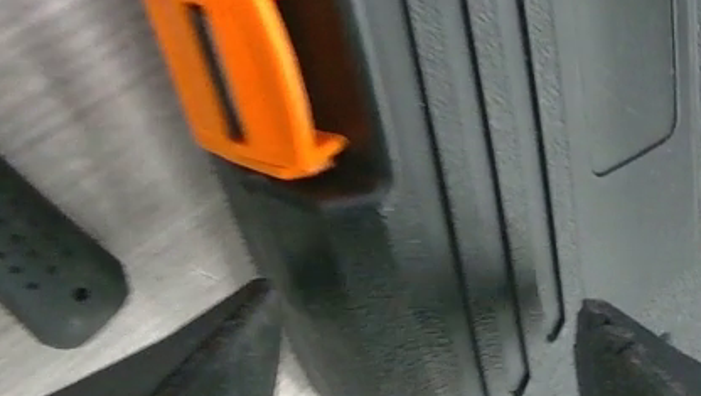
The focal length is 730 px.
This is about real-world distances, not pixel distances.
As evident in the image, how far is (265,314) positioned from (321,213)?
0.03 metres

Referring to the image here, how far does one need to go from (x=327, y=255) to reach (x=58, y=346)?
6.7 centimetres

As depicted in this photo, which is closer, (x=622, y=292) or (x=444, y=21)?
(x=444, y=21)

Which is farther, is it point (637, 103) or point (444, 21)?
point (637, 103)

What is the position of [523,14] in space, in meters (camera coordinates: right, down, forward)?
(0.031, -0.033, 0.130)

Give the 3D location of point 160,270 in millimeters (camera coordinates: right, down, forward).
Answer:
(-44, 17, 178)

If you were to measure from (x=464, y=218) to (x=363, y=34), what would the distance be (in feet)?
0.13

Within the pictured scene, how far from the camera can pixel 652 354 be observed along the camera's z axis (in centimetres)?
9.8

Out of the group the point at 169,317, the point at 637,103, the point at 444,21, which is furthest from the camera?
the point at 169,317

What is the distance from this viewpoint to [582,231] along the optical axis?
150mm

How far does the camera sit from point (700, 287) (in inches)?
7.02

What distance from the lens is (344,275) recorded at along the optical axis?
0.421 ft

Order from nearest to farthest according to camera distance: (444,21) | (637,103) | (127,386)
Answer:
(127,386), (444,21), (637,103)

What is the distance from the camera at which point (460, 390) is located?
14.3 centimetres

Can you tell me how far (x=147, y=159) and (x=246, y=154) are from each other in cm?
5.2

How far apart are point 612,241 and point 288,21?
8.6cm

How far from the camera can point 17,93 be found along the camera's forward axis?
15.4 centimetres

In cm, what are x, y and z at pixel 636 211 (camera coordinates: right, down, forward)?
(6.4, 0.3, 15.7)

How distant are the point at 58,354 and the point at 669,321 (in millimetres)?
146

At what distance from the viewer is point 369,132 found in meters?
0.12

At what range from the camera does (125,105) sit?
0.17 m

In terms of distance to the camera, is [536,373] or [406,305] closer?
[406,305]

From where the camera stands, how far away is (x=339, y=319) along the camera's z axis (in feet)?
0.44
